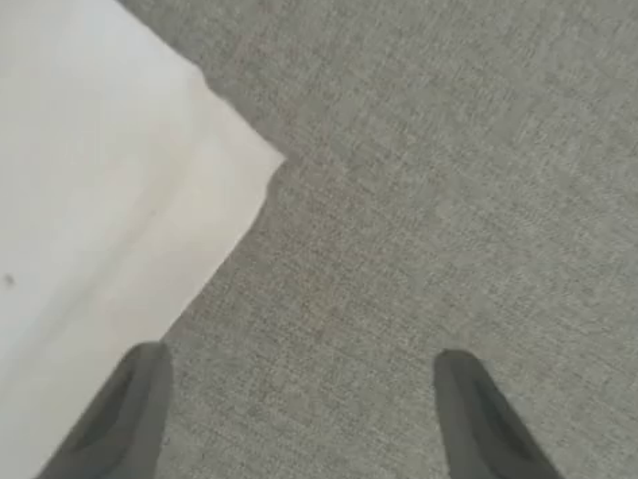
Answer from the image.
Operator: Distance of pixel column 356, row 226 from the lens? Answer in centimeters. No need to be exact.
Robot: 15 centimeters or so.
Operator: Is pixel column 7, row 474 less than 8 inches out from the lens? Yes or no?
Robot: yes
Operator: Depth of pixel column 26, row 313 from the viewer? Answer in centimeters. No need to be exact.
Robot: Somewhere near 13 centimeters.
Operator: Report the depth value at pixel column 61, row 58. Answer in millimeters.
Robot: It's 135 millimeters away.
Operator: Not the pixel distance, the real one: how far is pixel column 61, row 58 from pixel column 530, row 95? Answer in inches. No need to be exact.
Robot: Looks like 4 inches.
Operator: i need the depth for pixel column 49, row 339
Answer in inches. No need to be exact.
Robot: The camera is 5 inches from pixel column 49, row 339.
